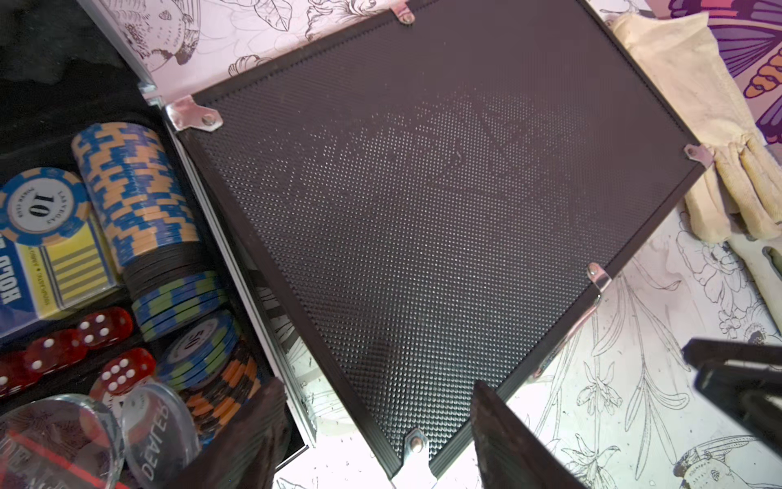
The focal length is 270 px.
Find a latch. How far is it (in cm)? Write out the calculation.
Pixel: (188, 116)
Edge pixels: (184, 96), (201, 129)
Apparent span = √((201 - 184)² + (129 - 96)²) = 37 px
True span ≈ 1.8 cm
Depth = focal length · true span / apparent span = 270 · 1.8 / 37 = 13.1 cm
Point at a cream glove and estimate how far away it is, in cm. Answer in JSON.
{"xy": [674, 49], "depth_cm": 31.1}
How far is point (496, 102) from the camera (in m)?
0.169
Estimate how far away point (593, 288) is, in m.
0.154
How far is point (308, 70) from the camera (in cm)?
14.4
